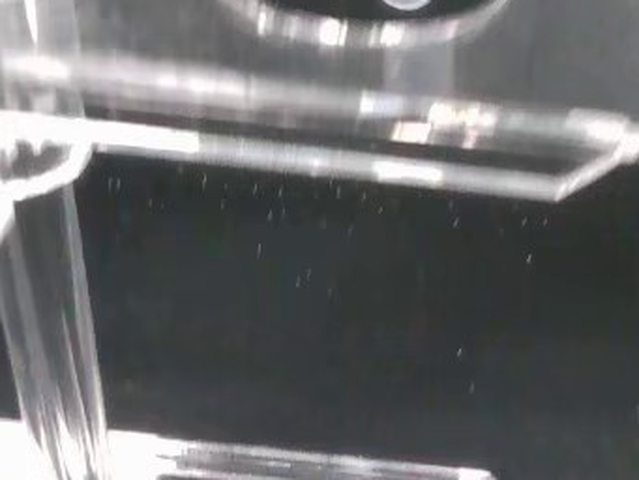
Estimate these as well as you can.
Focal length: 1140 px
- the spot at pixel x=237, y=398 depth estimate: 35.0 cm
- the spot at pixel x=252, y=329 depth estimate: 37.0 cm
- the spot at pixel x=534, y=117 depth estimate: 14.4 cm
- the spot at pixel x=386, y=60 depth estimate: 15.0 cm
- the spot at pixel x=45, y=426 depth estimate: 23.9 cm
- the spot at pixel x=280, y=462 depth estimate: 33.2 cm
